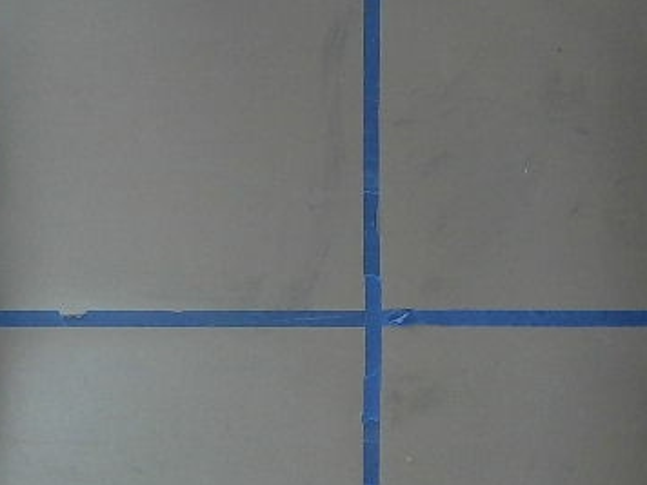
What's the camera depth reading for pixel <213, 335>? Answer: 20.0 inches.
Estimate, in the real 3D scene, the distance from pixel <46, 153> to pixel <213, 335>. Answer: 5.9 inches.
At what distance from the camera does pixel <46, 153> appear? Answer: 19.9 inches.
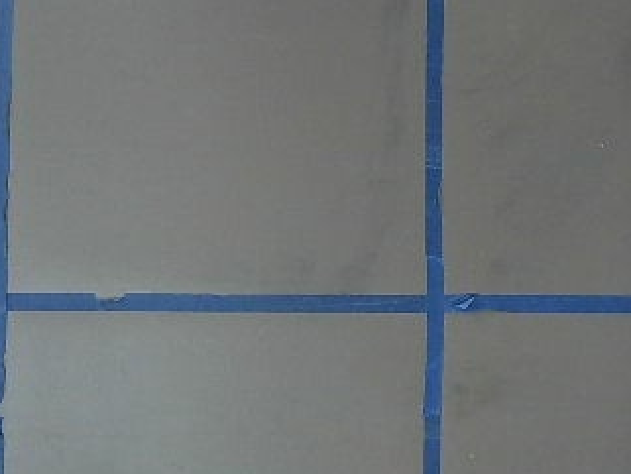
What's the camera depth reading for pixel <274, 138>? Answer: 20.1 inches.
Estimate, in the real 3D scene, the distance from pixel <443, 256> to pixel <512, 294>. Answer: 1.7 inches.
At what distance from the camera does pixel <543, 412> appear? Answer: 19.9 inches.
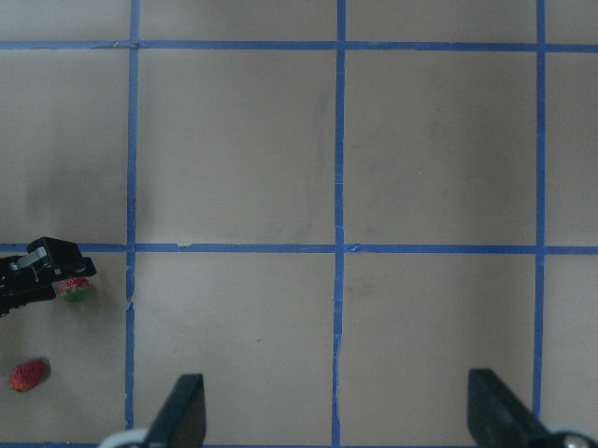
What's the camera depth reading for pixel <549, 414>? Answer: 20.1 inches.
Estimate, in the real 3D scene, the distance from pixel <163, 318> to pixel <341, 294>. Answer: 8.3 inches.
At what distance from the camera does pixel <255, 142> appear? Answer: 19.9 inches.
